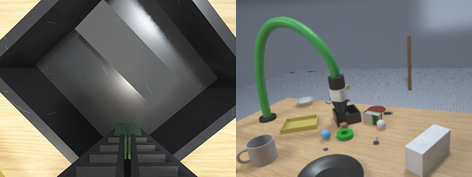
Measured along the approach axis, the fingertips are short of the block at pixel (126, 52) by 0.3 in.
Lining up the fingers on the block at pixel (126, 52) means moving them 0.0 in to the left and 2.2 in up.
